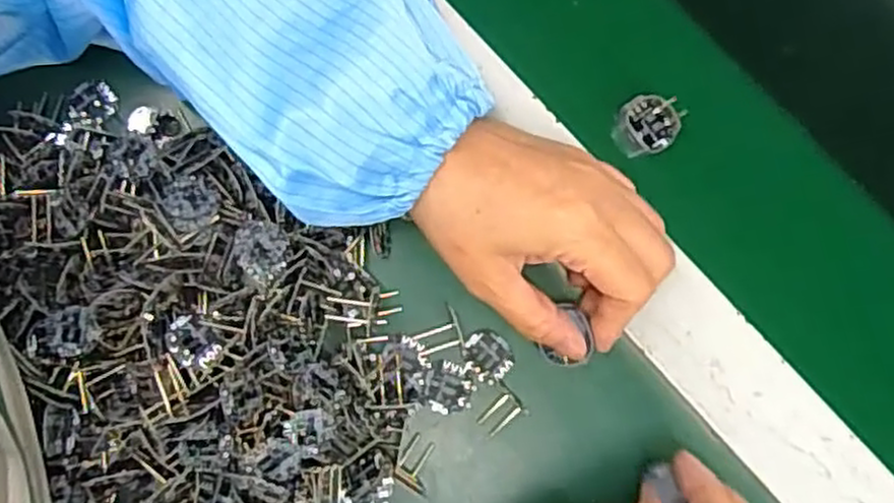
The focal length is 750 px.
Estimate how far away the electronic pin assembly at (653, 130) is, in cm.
38.7
